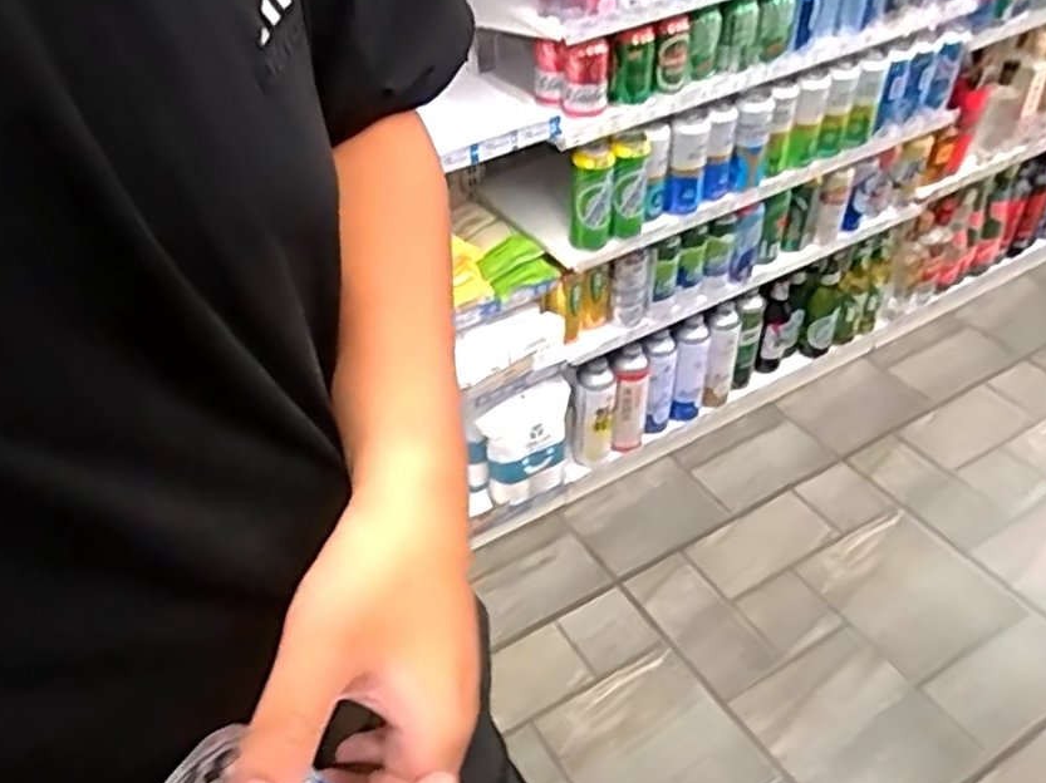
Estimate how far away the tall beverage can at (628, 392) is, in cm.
164.6
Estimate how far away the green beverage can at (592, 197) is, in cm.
132.9
